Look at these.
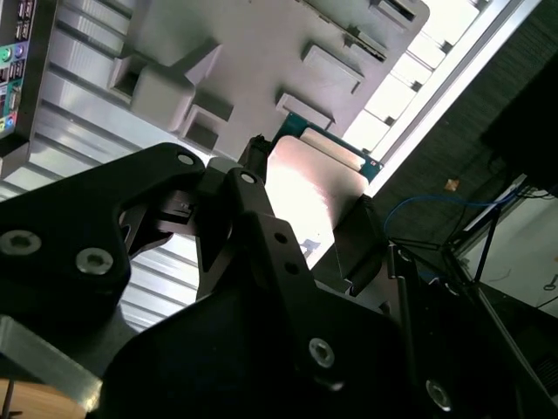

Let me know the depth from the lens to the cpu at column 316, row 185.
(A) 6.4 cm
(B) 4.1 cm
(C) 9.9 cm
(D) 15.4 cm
D
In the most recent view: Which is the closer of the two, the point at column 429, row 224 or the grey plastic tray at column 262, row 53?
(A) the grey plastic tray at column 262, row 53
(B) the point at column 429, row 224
A
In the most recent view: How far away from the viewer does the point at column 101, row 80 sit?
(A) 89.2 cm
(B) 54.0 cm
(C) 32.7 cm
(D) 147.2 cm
C
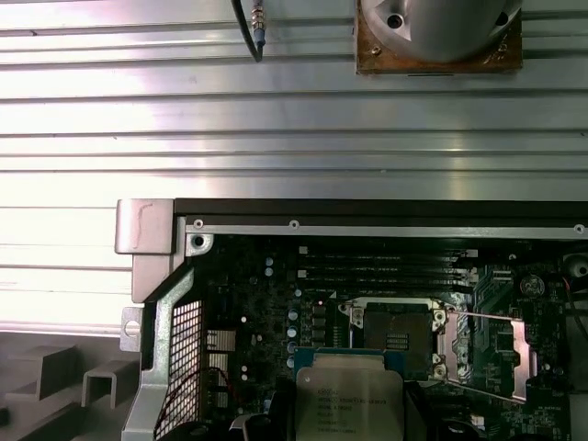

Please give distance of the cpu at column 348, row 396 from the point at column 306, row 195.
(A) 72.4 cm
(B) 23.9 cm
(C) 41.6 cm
B
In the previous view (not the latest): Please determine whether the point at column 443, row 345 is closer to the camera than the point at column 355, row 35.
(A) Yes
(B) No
A
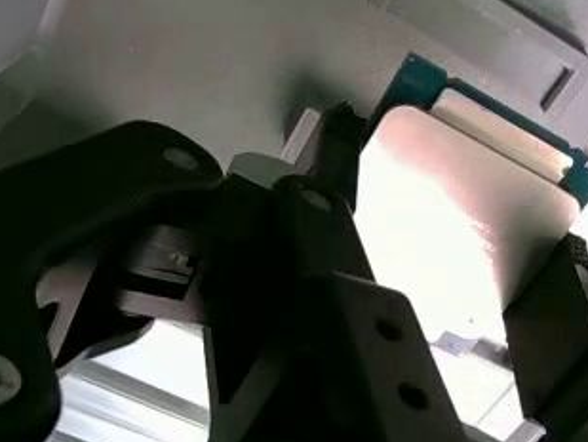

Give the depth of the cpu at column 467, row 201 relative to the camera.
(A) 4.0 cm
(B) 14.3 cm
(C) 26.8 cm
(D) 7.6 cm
B
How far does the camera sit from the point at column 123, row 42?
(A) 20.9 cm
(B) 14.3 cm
A
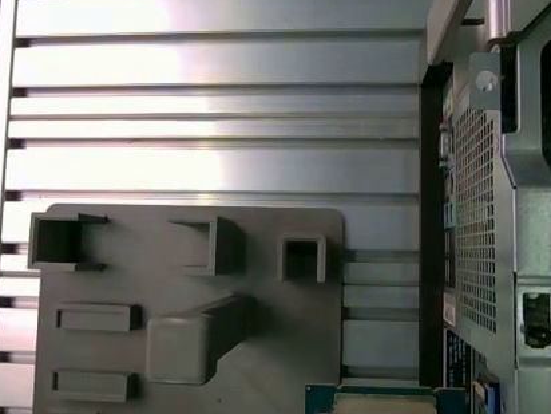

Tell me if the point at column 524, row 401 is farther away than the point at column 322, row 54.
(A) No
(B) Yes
A
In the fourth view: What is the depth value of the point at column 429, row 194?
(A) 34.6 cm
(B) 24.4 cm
A
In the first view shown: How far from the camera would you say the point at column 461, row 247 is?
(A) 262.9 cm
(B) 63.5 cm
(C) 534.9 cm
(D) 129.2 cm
D
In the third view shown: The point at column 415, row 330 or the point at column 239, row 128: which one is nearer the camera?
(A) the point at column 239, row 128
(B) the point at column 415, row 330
B
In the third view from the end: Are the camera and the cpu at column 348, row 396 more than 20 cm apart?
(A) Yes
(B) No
B
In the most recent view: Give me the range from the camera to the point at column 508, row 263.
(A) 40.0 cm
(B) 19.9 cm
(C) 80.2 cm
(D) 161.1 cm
B
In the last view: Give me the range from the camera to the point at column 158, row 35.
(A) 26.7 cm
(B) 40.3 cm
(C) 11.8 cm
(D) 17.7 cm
B
